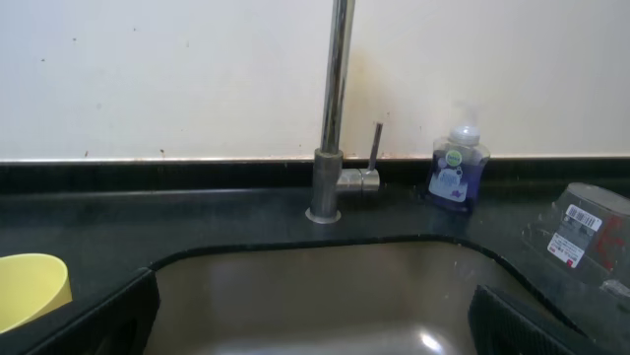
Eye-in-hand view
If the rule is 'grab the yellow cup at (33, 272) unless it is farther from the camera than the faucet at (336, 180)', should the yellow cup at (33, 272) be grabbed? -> yes
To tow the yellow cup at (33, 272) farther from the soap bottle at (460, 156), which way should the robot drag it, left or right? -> left
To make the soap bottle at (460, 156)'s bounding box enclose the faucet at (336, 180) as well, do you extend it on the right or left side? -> left
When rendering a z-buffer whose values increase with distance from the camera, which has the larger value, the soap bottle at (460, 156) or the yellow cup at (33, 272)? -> the soap bottle
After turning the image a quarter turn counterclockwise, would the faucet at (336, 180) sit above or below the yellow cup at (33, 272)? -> above
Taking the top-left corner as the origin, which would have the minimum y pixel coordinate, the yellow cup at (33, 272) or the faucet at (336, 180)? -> the faucet
